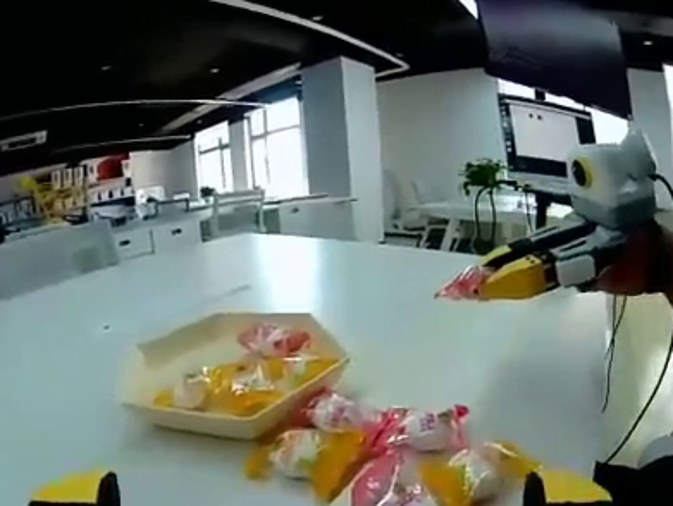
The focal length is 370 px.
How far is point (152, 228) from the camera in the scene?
92.36 inches

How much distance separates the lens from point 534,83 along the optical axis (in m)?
0.73

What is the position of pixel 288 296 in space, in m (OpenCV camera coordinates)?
(-0.077, 0.070, 0.576)

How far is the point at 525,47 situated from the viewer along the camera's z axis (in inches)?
27.97

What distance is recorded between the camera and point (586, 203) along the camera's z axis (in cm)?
26.2

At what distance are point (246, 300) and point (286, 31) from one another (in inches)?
152.64

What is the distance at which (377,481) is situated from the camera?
172 mm

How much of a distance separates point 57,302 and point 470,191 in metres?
2.83

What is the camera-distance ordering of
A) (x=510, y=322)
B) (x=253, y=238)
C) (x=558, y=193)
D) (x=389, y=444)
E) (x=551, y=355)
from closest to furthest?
(x=389, y=444) < (x=551, y=355) < (x=510, y=322) < (x=558, y=193) < (x=253, y=238)

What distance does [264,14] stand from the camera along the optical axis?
9.879 feet

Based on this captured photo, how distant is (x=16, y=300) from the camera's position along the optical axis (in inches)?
27.03

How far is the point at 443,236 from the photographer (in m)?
2.52

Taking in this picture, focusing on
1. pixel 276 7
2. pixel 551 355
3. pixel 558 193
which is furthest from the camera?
pixel 276 7

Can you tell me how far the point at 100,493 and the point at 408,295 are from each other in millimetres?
517

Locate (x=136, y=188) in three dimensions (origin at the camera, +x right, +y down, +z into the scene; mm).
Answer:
(-3639, -1287, 5910)

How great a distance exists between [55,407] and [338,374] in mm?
292

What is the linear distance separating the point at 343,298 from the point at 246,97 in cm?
561.2

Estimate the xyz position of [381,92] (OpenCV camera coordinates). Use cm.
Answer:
(68.6, -245.0, 510.0)

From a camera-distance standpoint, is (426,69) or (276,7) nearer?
(276,7)

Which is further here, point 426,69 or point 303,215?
point 426,69

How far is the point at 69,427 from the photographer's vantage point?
231mm

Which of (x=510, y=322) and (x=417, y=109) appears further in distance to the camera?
(x=417, y=109)

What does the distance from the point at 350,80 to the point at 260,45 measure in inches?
46.02
